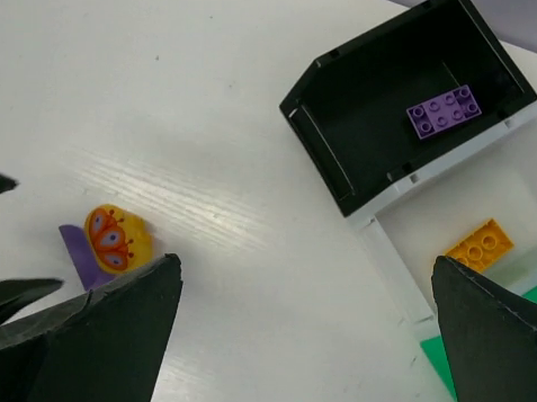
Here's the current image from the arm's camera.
If I add a logo on one half, which half keeps it off the purple studded plate located at (444, 112), left or right?
Options: right | left
left
If a camera's view just spans the black bin located at (346, 157), would the purple studded plate located at (444, 112) at that same distance fit inside it too?
Options: no | yes
yes
To bring the orange studded brick located at (479, 244) to the middle of the view, should the viewport pan left or right?
Options: right | left
right
Which of the purple studded plate located at (444, 112) or the black bin located at (346, 157) could be photographed in full against the smaller backdrop?
Options: the purple studded plate | the black bin
the purple studded plate
To put the purple studded plate located at (444, 112) dead centre, is aiming the camera a bit more to the left the correct fix?
Options: no | yes
no
